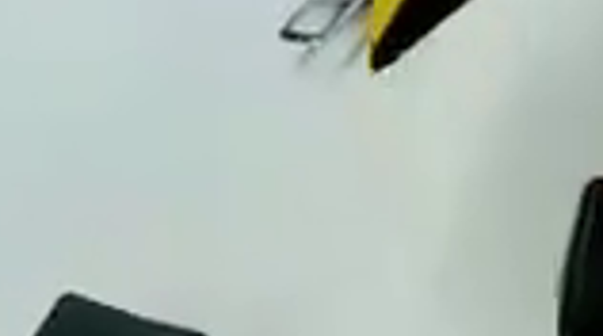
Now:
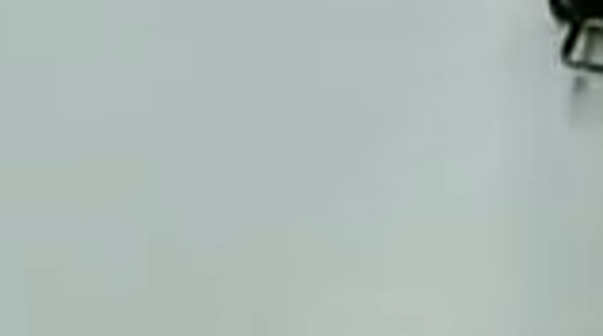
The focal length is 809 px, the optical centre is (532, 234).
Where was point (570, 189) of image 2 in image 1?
[266, 130]
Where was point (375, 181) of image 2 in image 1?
[128, 124]
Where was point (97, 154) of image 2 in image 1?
out of view
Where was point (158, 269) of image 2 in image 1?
out of view
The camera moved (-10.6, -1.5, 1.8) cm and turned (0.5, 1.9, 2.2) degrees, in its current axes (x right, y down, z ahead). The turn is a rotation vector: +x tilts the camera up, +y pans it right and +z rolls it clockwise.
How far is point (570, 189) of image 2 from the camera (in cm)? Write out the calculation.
Same point in image 1: (266, 130)
Lens distortion: too large to triangulate
Estimated depth ≈ 23.0 cm
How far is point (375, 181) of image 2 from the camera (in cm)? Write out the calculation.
Same point in image 1: (128, 124)
Lens distortion: too large to triangulate
Estimated depth ≈ 23.7 cm
